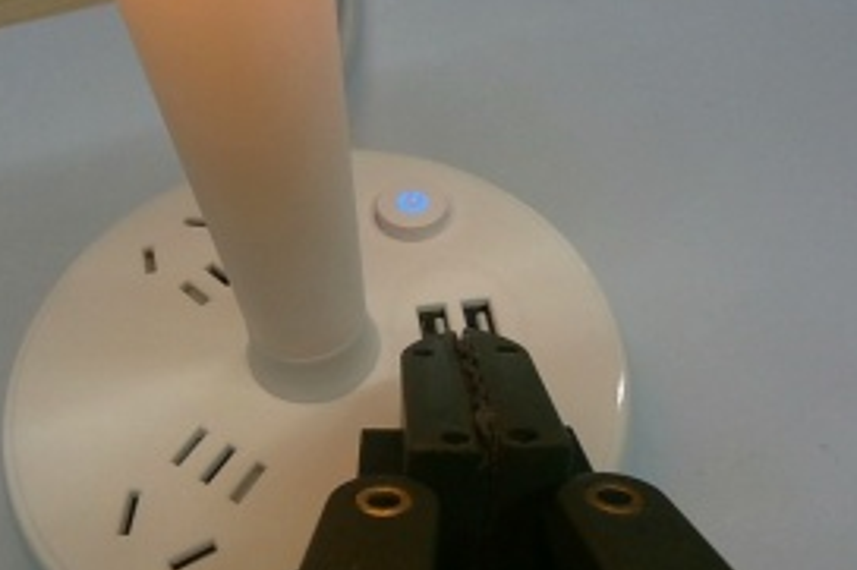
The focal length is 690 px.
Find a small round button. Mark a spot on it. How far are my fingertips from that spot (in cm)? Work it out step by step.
Where the fingertips would meet: at (452, 414), depth ~ 11.4 cm
Small round button: at (411, 203), depth ~ 14.4 cm
Forward = object depth - fingertip depth = 14.4 - 11.4 = 3.0 cm
Right of the fingertips ~ -0.6 cm
Down from the fingertips ~ -4.2 cm
Distance = sqrt(forward**2 + right**2 + down**2) = sqrt(3.0**2 + (-0.6)**2 + (-4.2)**2) = 5.2 cm
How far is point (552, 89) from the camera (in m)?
0.21
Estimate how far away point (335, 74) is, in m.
0.08
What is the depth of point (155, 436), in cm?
11.9
